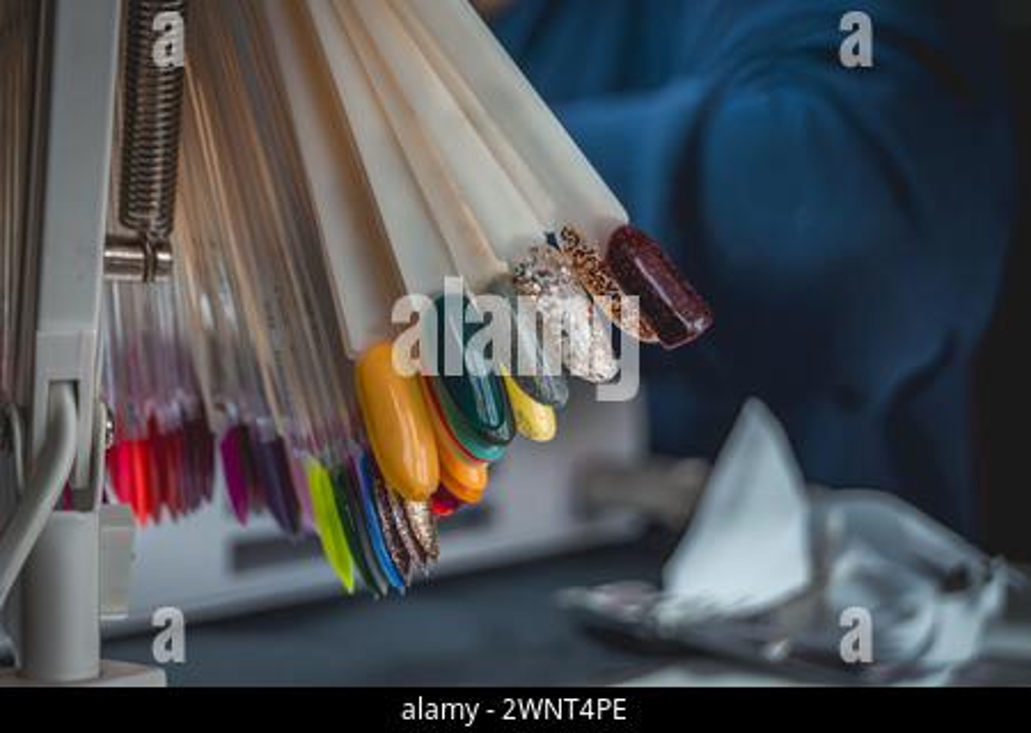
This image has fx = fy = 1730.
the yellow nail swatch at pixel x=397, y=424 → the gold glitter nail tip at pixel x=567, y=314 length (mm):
35
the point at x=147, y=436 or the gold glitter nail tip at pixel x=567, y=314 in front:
gold glitter nail tip at pixel x=567, y=314
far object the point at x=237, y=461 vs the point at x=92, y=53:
point at x=237, y=461
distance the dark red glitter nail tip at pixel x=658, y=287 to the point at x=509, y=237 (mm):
27
